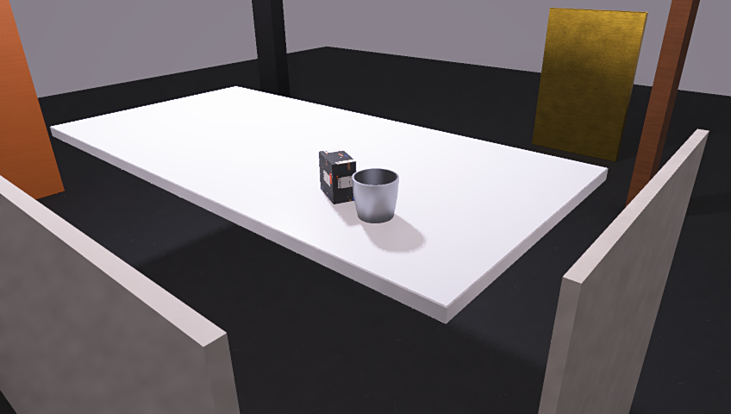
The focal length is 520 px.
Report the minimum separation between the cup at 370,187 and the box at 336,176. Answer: 32 mm
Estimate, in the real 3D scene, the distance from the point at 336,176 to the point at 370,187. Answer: 111 mm
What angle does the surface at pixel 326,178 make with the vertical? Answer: 0°
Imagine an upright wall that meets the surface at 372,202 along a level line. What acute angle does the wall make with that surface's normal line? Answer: 84°
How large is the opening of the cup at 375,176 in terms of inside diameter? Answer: 77 mm
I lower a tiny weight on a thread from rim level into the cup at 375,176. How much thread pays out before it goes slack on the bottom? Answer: 73 mm
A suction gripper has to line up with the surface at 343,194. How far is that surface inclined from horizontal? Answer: 90°
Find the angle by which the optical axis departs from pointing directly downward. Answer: 64°
